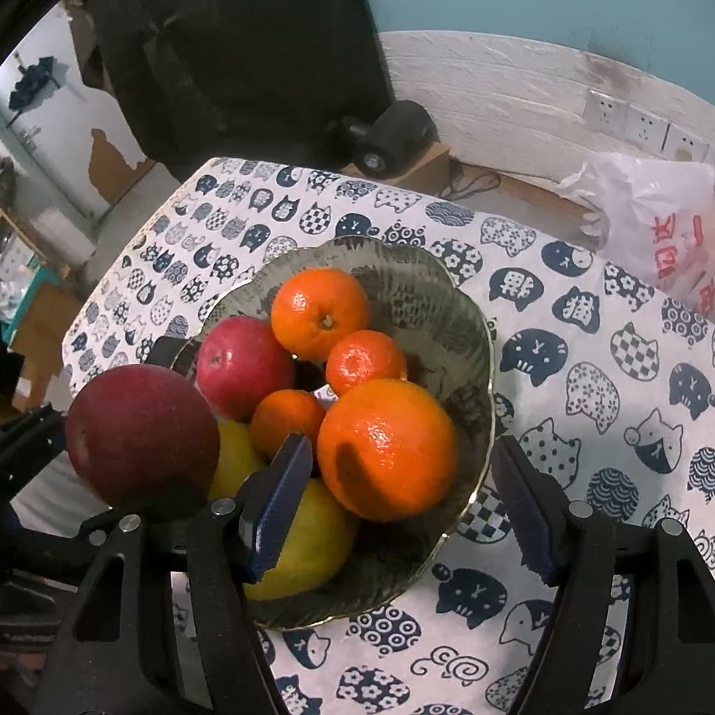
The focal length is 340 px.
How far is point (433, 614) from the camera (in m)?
0.142
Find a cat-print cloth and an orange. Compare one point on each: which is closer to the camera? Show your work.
Cat-print cloth: at (627, 398), depth ≈ 17.3 cm
Orange: at (386, 440), depth ≈ 13.5 cm
Depths: 13.5 < 17.3
Closer to the camera: orange
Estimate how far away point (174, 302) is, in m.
0.327
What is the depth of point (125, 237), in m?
1.369
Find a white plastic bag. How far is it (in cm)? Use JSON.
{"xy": [652, 204], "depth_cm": 39.7}
